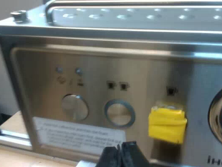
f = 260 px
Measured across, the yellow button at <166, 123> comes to 21 mm.
